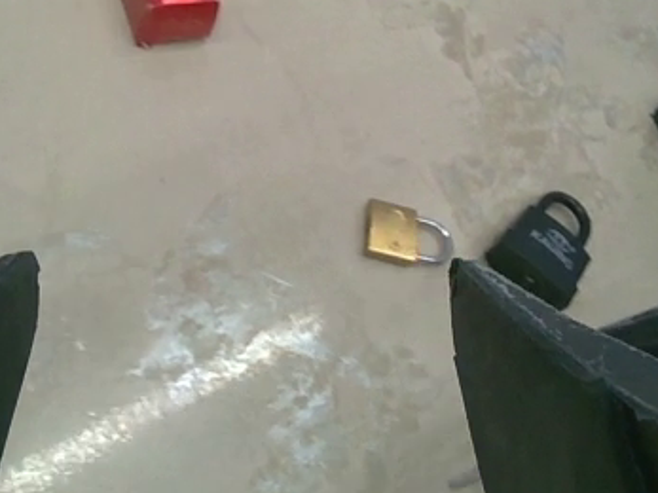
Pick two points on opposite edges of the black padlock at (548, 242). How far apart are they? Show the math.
Real span ≈ 5.2 cm
Endpoints: (517, 223), (586, 266)
Span in the image = √((586 − 517)² + (266 − 223)²) = 81 px
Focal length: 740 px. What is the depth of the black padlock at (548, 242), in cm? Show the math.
Distance from the camera = focal length × real span ÷ span in the image = 740 × 5.2 ÷ 81 = 47.5 cm
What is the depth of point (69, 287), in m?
0.385
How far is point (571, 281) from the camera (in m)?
0.455
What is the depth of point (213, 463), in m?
0.363
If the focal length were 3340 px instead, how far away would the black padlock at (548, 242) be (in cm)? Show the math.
Distance from the camera = focal length × real span ÷ span in the image = 3340 × 5.2 ÷ 81 = 214.4 cm
